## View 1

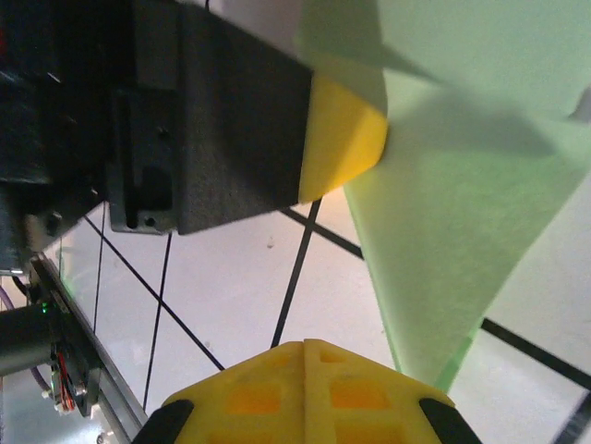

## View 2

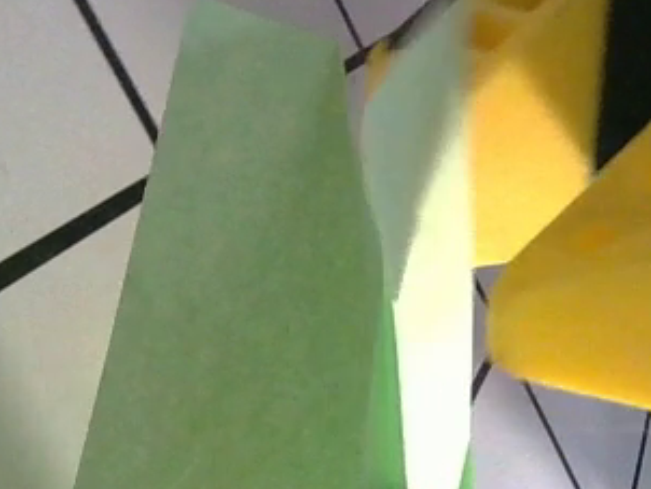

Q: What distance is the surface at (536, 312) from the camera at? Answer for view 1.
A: I'd estimate 3.8 in.
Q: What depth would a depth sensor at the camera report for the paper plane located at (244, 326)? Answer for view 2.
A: Roughly 4.4 in.
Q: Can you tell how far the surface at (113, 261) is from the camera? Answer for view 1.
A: 11.4 in or so.
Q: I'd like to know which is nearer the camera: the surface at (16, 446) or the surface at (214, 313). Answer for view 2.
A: I'd say the surface at (214, 313).
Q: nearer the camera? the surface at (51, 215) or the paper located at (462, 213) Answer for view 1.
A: Looks like the surface at (51, 215).
